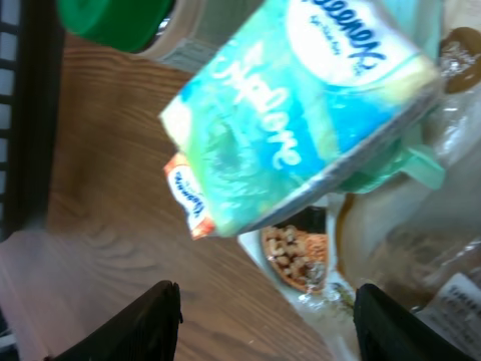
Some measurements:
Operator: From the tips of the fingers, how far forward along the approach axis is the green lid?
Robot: ~7.1 cm.
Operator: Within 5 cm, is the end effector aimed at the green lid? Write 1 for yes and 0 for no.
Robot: 0
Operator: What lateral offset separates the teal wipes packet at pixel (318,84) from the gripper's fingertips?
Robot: Right by 1.2 cm.
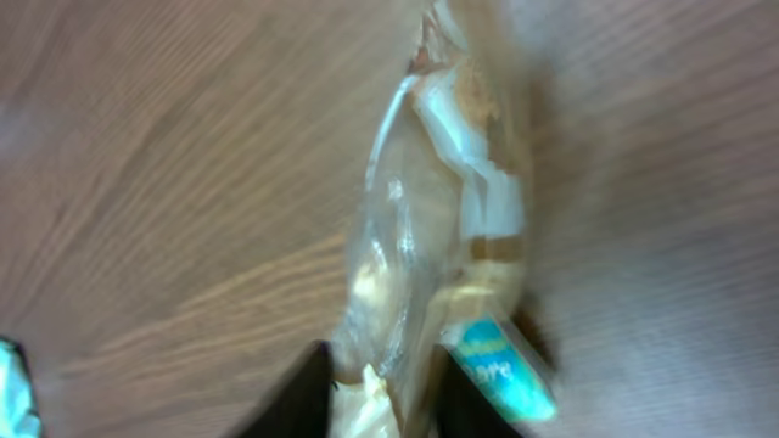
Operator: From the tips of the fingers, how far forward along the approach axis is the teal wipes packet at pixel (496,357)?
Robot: ~7.0 cm.
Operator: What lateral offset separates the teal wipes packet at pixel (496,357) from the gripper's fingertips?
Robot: Right by 5.1 cm.
